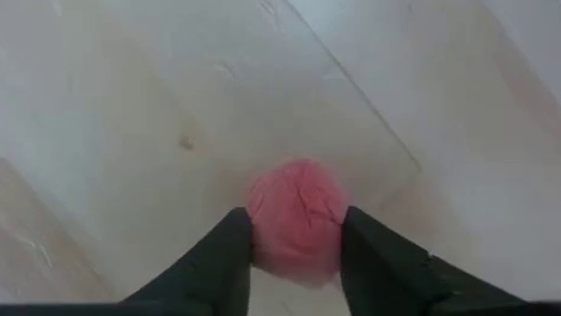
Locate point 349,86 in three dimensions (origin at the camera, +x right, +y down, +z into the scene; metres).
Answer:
(0.020, -0.021, 0.116)

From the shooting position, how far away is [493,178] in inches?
4.79

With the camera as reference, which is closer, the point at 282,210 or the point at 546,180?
the point at 282,210

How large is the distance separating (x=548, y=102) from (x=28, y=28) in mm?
156

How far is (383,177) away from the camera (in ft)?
0.39

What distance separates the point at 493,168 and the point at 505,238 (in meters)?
0.02

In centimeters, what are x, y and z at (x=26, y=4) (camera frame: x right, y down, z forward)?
(-7.4, -4.5, 10.7)

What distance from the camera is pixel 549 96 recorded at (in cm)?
12.0

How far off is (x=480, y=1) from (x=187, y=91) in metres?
0.09

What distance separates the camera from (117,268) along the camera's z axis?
4.61 inches

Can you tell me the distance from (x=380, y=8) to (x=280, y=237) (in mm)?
72

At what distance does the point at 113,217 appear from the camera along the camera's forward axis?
11.5cm

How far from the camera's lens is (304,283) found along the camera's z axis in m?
0.10

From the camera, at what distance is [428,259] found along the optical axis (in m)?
0.07

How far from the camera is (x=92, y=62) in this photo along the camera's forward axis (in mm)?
110
